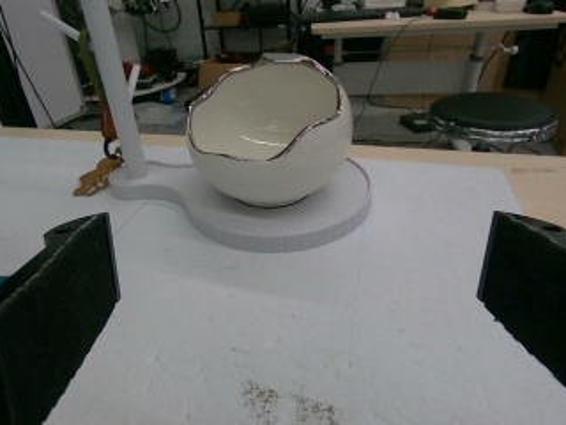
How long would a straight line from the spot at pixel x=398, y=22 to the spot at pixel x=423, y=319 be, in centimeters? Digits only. 133.5
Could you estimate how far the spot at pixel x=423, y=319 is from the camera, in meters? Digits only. 0.232
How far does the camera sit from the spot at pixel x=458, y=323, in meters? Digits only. 0.230
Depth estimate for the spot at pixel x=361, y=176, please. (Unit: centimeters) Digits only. 36.1
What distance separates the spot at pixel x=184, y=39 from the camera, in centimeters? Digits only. 293.7
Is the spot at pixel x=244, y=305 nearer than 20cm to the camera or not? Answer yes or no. no
